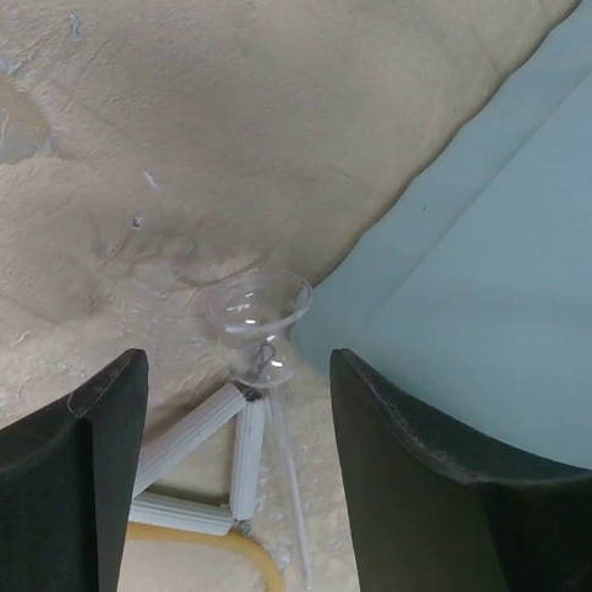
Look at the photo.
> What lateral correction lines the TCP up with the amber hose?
0.4 centimetres left
